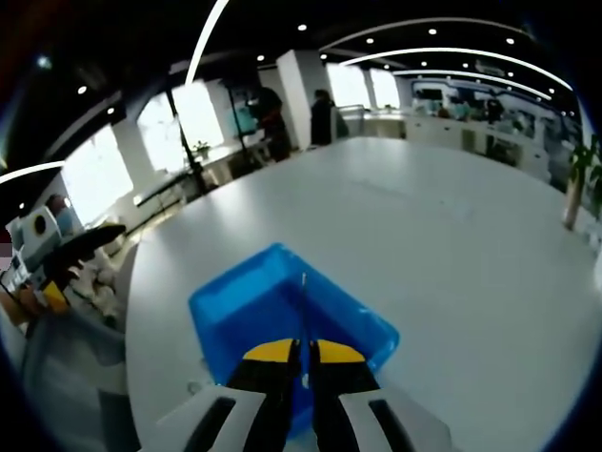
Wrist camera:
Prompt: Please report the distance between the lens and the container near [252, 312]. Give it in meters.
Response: 0.213

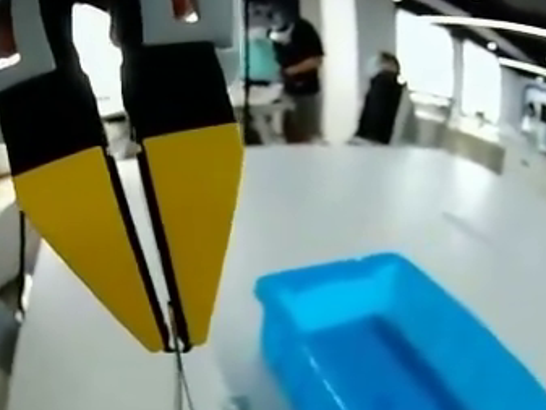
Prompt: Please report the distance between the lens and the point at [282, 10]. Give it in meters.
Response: 1.600

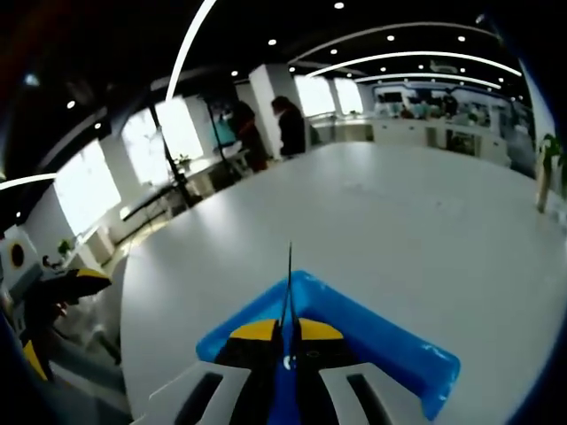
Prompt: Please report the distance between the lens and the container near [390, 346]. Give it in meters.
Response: 0.108

